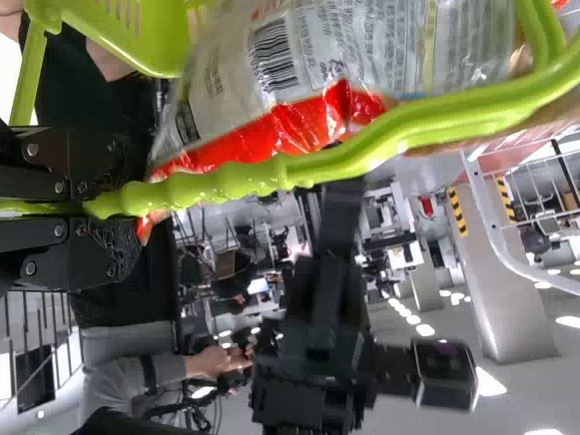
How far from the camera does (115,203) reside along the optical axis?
0.149 metres

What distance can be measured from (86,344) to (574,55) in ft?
4.675

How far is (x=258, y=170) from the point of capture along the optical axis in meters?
0.137

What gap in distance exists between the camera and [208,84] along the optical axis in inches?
7.79

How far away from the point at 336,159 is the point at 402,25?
0.080 meters

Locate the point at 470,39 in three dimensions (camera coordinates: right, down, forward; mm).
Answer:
(73, -73, 158)

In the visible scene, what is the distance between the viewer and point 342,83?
0.562ft

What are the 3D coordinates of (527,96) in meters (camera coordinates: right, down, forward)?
(0.073, -0.037, 0.120)

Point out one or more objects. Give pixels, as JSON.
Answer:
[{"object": "basket handle", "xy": [403, 136]}]

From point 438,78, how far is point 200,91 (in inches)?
4.53

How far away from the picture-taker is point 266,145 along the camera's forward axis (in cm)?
19.2

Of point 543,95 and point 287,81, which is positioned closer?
point 543,95

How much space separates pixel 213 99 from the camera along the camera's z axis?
0.643 ft

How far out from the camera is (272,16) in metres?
0.187

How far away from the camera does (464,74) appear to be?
160 millimetres

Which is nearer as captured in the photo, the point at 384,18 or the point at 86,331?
the point at 384,18

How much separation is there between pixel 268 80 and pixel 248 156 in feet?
0.124

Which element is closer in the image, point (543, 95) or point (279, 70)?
point (543, 95)
